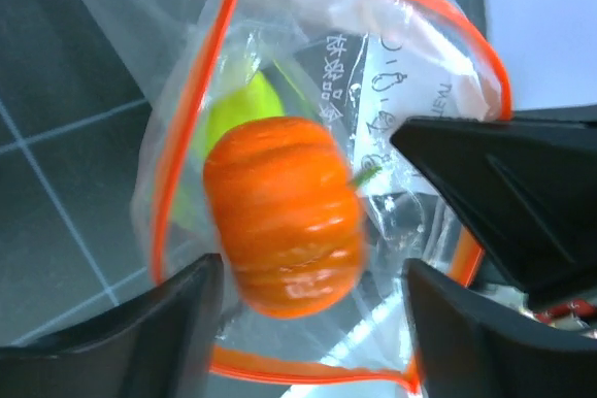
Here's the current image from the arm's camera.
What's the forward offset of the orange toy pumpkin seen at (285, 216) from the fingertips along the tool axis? 13mm from the fingertips.
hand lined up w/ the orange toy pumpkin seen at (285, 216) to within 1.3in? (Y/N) Y
